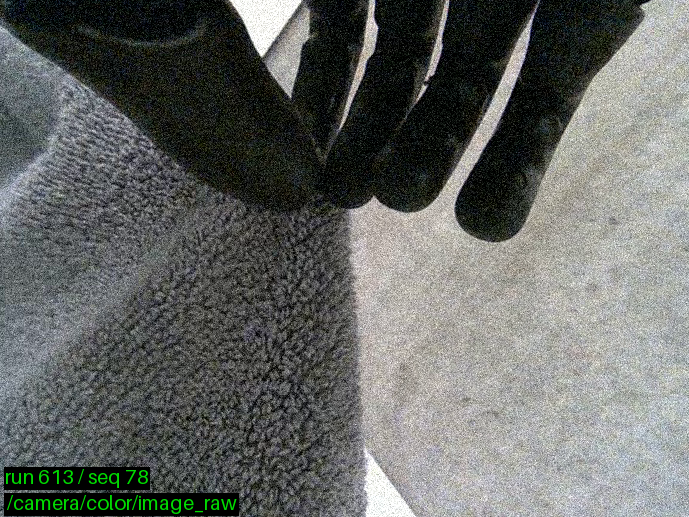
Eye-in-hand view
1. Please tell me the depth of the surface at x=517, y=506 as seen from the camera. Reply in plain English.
The camera's distance to the surface at x=517, y=506 comes out to 54.1 cm.
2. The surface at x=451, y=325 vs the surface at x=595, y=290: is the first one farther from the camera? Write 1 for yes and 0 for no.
1
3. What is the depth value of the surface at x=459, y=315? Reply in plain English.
The distance between the lens and the surface at x=459, y=315 is 60.9 cm.
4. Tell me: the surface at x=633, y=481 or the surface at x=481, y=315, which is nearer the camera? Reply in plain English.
Comparing how far the surface at x=633, y=481 and the surface at x=481, y=315 are from the camera, the nearer is the surface at x=633, y=481.
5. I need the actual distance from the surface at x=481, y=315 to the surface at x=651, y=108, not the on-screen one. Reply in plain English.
The distance of the surface at x=481, y=315 from the surface at x=651, y=108 is about 31.0 cm.
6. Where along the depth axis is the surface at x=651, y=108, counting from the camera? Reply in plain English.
The depth of the surface at x=651, y=108 is 52.8 cm.
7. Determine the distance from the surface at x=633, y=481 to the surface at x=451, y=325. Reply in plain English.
The Euclidean distance from the surface at x=633, y=481 to the surface at x=451, y=325 measures 24.8 cm.
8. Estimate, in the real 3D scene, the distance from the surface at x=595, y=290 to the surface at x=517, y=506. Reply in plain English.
The distance separating the surface at x=595, y=290 and the surface at x=517, y=506 is roughly 26.1 cm.
